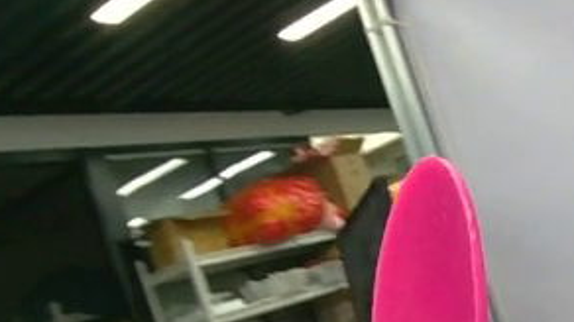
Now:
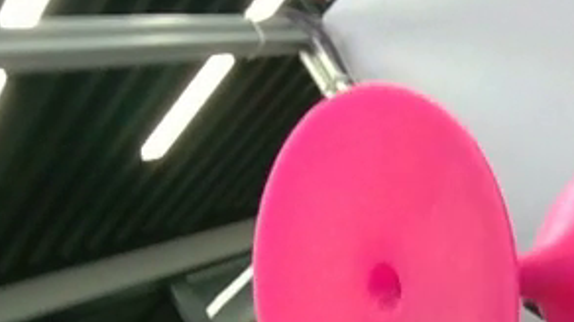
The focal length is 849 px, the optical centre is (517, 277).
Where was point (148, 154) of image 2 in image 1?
[97, 21]
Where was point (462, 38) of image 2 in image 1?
[525, 18]
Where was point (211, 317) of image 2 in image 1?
[121, 199]
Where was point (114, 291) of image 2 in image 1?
[25, 152]
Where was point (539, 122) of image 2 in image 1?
out of view
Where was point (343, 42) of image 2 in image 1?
out of view
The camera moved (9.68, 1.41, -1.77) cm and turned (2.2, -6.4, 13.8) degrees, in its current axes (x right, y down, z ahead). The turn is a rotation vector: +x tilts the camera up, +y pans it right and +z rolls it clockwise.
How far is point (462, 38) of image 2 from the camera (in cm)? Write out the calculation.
In image 1: (525, 18)
Lens distortion: small
With the camera's turn undone = (525, 18) rotated by (-2.2, 6.4, -13.8) degrees = (561, 46)
Disparity in x = 561 - 462 = 99 px
Pixels from centre = 561 - 517 = 44 px
Depth = (focal length × move right - pixels from centre × move ahead) / disparity = (849 × 9.68 - 44 × (-1.77)) / 99 = (8218.32 - (-77.88)) / 99 = 8296.2 / 99 = 83.8 cm
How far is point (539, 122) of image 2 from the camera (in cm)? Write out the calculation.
In image 1: out of view, so can't triangulate
Depth ≈ 82.8 cm
